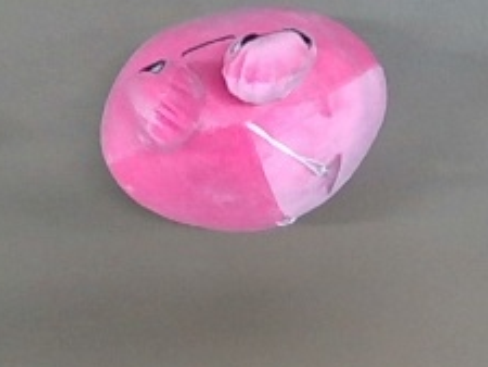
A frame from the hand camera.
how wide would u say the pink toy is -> Around 0.178 m, I'd say.
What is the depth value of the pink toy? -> The pink toy sits about 0.489 m away.
